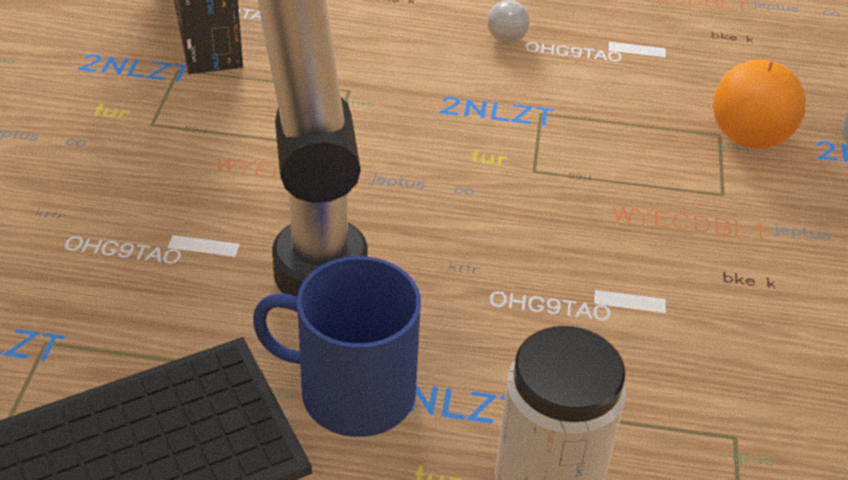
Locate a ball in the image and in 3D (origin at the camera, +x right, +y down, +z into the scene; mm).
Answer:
(508, 21), at (83, -215, 1192)

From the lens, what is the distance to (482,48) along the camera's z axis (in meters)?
1.215

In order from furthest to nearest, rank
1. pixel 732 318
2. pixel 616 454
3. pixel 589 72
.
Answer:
pixel 589 72 > pixel 732 318 > pixel 616 454

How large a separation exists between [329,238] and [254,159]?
7.47 inches

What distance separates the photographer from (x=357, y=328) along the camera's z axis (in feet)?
2.983

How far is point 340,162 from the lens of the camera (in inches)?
33.81

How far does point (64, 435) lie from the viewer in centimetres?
83.9

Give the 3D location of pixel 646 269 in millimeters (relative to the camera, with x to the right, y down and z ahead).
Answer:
(184, 24, 1001)

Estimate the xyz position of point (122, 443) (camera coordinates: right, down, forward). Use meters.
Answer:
(-0.208, 0.140, 0.836)

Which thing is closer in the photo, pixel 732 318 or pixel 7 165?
pixel 732 318

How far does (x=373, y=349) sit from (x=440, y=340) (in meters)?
0.142

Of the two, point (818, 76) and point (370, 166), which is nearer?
point (370, 166)

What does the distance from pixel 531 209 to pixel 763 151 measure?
237 mm

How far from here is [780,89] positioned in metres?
1.068

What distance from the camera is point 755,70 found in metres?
1.081

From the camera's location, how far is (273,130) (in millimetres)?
1111

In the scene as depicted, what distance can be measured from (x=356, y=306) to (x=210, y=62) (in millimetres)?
380

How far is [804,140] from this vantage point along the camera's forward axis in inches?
44.51
